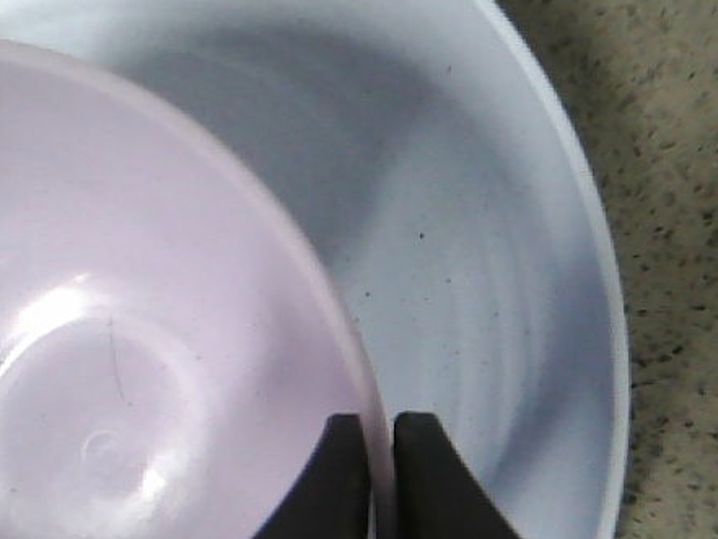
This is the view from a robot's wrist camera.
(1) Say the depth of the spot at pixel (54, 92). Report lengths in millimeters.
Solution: 121mm
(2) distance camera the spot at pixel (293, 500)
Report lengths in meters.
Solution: 0.090m
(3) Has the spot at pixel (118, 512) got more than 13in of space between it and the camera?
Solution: No
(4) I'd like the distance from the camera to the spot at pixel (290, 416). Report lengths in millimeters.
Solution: 142mm
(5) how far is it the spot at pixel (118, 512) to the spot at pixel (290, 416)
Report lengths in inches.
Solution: 1.8in
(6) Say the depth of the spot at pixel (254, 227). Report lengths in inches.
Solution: 5.1in
